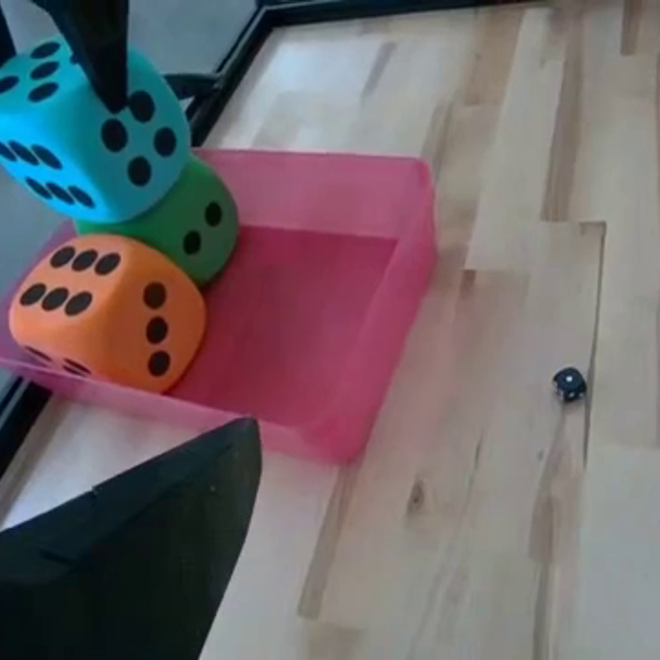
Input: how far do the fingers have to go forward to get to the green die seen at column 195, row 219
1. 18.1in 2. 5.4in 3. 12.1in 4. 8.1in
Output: 3
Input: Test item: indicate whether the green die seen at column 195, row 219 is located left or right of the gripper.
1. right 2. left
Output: 2
